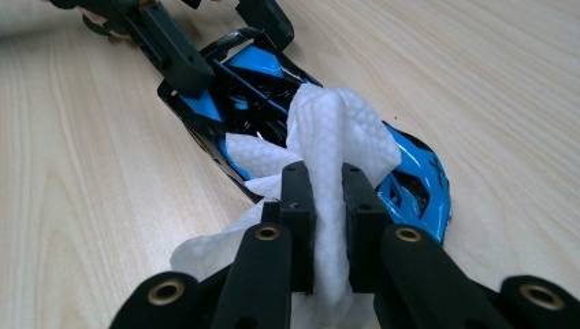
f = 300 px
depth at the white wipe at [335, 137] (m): 0.091
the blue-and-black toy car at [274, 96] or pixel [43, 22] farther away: pixel [43, 22]
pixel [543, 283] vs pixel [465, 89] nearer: pixel [543, 283]
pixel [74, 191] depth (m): 0.160
